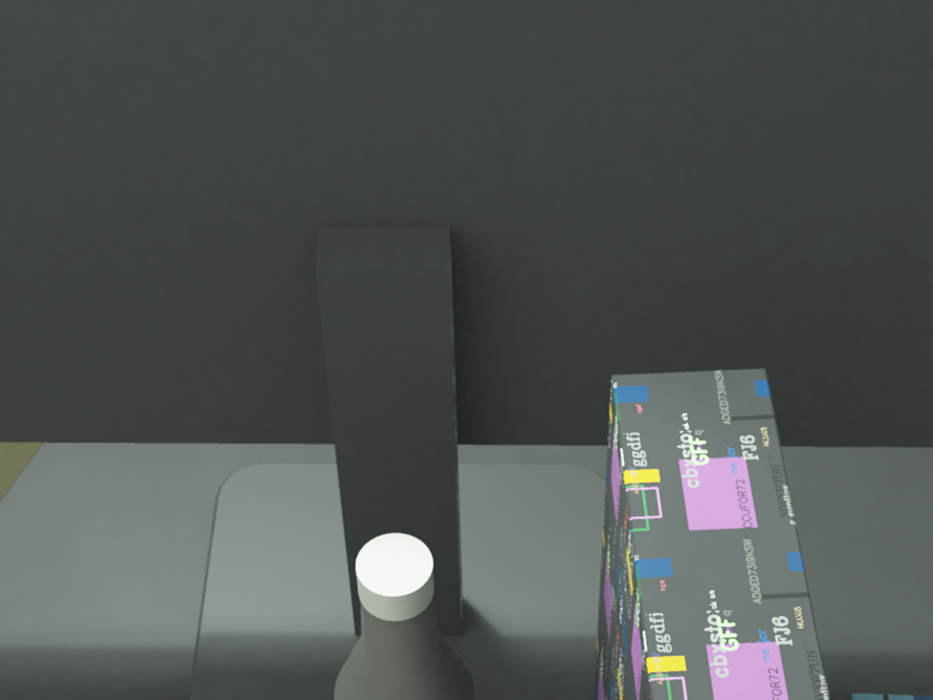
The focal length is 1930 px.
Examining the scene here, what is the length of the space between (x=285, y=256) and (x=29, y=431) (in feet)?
0.585

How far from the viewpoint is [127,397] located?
2.957 feet

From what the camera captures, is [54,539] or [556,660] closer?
[556,660]

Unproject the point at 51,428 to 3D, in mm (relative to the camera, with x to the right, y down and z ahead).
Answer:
(-198, 38, 919)

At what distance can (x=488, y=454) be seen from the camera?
42.87 inches

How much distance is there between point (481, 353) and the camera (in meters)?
0.873

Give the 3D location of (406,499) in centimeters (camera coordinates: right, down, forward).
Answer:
(-2.8, 7.1, 91.1)

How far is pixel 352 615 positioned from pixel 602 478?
16.1cm

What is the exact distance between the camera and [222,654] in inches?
39.00

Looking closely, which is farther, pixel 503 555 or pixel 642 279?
pixel 503 555

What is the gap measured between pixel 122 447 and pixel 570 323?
1.140 feet

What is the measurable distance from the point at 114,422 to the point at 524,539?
0.242 m

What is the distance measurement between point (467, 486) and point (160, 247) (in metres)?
0.294

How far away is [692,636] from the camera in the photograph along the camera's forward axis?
64.0cm

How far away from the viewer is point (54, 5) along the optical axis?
732 millimetres

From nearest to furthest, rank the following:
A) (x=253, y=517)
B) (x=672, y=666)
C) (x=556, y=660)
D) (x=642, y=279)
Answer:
(x=672, y=666), (x=642, y=279), (x=556, y=660), (x=253, y=517)

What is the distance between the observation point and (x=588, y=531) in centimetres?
103.9

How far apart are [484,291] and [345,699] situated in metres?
0.185

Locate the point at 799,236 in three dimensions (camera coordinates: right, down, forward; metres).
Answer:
(0.140, -0.048, 0.814)

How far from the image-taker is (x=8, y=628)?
3.333 ft

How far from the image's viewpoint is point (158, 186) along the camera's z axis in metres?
0.800

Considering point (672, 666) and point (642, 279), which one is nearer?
point (672, 666)

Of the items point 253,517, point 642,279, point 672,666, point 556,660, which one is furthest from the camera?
point 253,517
